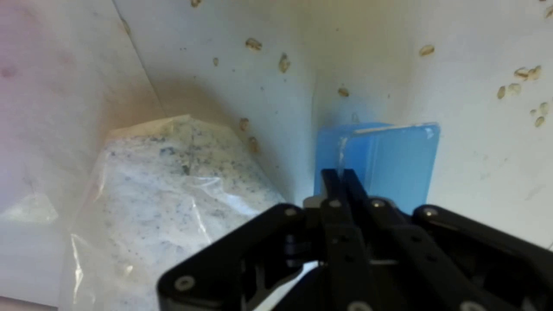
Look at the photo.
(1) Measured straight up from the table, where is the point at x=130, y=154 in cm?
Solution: 3.6 centimetres
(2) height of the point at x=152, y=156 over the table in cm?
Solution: 3.7 centimetres
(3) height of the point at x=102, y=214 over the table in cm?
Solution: 2.4 centimetres
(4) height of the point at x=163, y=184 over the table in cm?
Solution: 3.5 centimetres
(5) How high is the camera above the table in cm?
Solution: 19.6 centimetres
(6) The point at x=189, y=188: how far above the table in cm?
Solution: 3.6 centimetres
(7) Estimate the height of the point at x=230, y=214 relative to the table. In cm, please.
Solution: 3.3 centimetres
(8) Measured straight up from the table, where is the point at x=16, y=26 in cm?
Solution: 0.0 centimetres
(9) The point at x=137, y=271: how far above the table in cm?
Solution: 2.1 centimetres
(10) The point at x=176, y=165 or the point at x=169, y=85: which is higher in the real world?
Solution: the point at x=176, y=165
